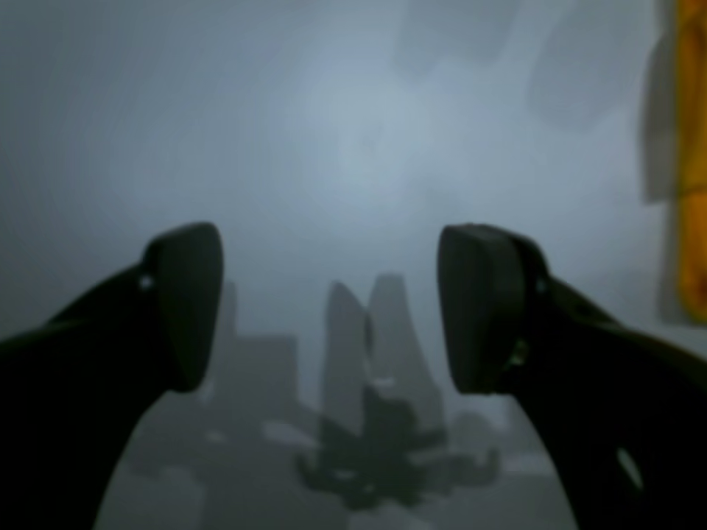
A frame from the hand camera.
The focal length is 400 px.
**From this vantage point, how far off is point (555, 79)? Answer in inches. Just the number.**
6.5

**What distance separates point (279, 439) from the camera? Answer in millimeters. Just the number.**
197

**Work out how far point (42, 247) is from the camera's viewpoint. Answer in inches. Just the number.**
9.4

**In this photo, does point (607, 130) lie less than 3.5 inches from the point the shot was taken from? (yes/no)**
No.

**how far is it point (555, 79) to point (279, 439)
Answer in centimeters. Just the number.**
20.4

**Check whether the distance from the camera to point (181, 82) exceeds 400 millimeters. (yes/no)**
No.

